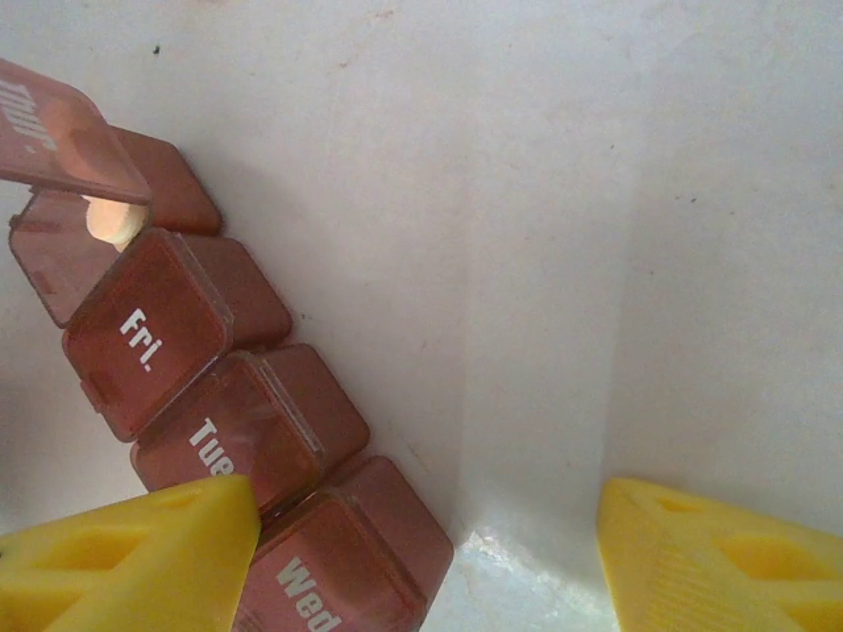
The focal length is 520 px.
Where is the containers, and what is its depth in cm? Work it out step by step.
Pixel: (198, 395)
Endpoints: (198, 379), (295, 499)
Size in the image = √((295 − 198)² + (499 − 379)²) = 154 px
Real size ≈ 2.7 cm
Depth = focal length × real size / size in the image = 520 × 2.7 / 154 = 9.1 cm
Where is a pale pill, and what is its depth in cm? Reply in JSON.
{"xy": [112, 221], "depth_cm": 9.4}
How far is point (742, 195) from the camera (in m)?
0.079
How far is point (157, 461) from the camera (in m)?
0.095
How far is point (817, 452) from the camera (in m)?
0.078
